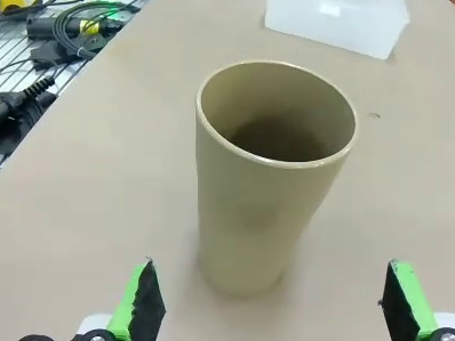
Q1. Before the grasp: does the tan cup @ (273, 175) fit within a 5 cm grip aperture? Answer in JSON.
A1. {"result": false}

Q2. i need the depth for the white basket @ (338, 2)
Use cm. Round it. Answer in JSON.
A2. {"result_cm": 55}

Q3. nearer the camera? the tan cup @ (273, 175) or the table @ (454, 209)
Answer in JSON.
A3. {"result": "tan cup"}

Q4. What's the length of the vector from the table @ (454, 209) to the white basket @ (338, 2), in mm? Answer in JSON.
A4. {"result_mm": 320}

